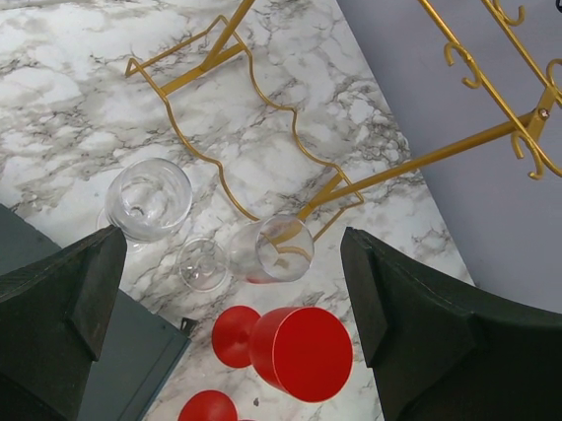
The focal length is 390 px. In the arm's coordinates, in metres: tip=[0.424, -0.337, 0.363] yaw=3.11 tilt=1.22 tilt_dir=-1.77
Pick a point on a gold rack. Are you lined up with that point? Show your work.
Gold rack: at (526, 127)
Where the gripper would land if lowered vertically: (117, 288)
Gap right in the picture: about 0.233 m
Gap up in the picture: about 0.100 m
Picture right, in the arm's axes = (cos(yaw), sin(yaw)) = (cos(3.11), sin(3.11)) = (-1.000, 0.032)
Picture up, in the arm's axes = (-sin(yaw), cos(yaw)) = (-0.032, -1.000)
Move = gap right * picture right + gap up * picture up = 0.233 * (-1.000, 0.032) + 0.100 * (-0.032, -1.000) = (-0.236, -0.093) m
Goal = tip + move = (0.424, -0.337) + (-0.236, -0.093) = (0.188, -0.430) m
Length of the move = sqrt((-0.236)^2 + (-0.093)^2) = 0.254 m
Lined up (within 0.02 m)? 0.254 >= 0.02, so no
